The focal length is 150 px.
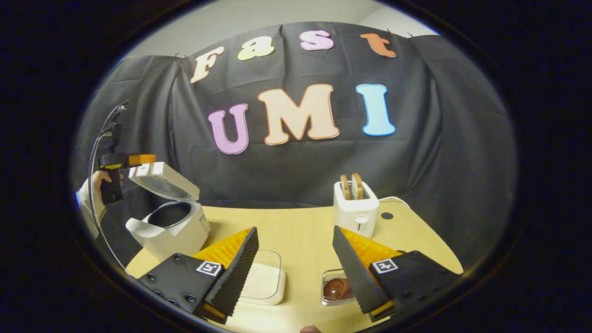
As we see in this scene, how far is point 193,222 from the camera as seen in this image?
0.38 meters

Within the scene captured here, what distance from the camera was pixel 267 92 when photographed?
653 millimetres

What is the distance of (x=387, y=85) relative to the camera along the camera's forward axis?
1.822 ft

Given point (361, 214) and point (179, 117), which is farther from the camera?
point (179, 117)

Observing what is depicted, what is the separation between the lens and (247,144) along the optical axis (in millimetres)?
757

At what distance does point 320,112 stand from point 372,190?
1.720 feet

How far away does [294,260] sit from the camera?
0.38 m

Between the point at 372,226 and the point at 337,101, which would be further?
the point at 337,101

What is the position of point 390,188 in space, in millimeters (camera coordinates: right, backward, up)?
(507, -683, -109)

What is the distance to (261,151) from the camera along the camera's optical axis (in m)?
0.76

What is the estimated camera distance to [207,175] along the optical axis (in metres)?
0.83

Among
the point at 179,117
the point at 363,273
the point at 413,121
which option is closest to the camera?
the point at 363,273

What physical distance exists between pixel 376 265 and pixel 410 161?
79.3cm

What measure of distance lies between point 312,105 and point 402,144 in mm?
503

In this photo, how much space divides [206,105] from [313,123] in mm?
637

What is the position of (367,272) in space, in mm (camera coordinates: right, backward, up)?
(43, -61, -69)

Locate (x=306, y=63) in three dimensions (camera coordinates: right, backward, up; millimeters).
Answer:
(53, -592, 640)

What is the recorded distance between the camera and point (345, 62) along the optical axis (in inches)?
22.21

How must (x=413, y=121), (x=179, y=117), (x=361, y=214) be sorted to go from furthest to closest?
(x=179, y=117)
(x=413, y=121)
(x=361, y=214)

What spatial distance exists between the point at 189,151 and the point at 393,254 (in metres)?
1.00

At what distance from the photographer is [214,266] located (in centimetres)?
6.2

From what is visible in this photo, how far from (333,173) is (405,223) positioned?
449 millimetres
